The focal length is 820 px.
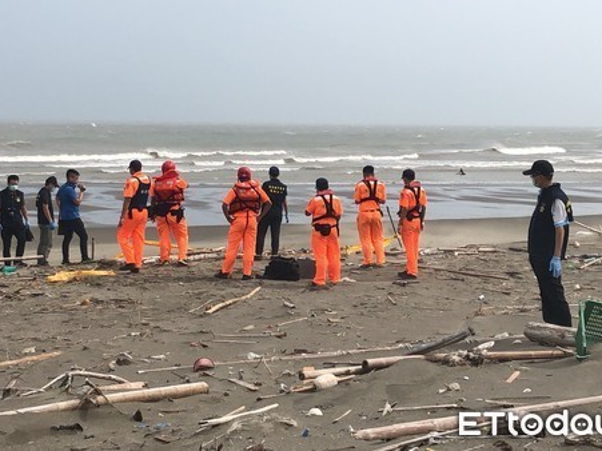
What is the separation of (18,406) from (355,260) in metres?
9.19

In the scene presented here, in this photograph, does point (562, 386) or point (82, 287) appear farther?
point (82, 287)

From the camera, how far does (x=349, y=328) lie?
9.48 metres

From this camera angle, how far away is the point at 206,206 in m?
26.4

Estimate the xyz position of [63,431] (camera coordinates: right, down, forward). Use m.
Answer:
(-1.70, 1.48, 5.88)

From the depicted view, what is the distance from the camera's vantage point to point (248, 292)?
37.4 feet

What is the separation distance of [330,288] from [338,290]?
0.14 metres

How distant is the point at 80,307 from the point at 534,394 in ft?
21.6

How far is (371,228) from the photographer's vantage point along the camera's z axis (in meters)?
13.6

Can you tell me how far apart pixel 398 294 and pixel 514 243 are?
6.03m

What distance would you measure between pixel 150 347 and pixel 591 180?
35.6 meters

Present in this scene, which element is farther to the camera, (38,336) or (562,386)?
(38,336)

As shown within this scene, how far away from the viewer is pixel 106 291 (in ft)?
38.2

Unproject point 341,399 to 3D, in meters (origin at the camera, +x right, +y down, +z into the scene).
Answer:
(0.30, 1.33, 6.25)

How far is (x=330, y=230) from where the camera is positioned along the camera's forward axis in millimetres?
12062

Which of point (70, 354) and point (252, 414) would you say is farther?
point (70, 354)

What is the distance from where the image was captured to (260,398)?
6.56 meters

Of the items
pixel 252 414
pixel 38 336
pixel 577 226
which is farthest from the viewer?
pixel 577 226

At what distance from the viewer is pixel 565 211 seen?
7568 mm

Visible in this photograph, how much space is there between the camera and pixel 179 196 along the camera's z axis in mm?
13494

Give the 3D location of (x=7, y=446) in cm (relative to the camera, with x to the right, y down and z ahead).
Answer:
(-203, 152, 566)

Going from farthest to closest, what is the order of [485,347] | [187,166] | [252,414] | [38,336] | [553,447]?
[187,166] → [38,336] → [485,347] → [252,414] → [553,447]

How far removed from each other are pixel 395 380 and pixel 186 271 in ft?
24.2
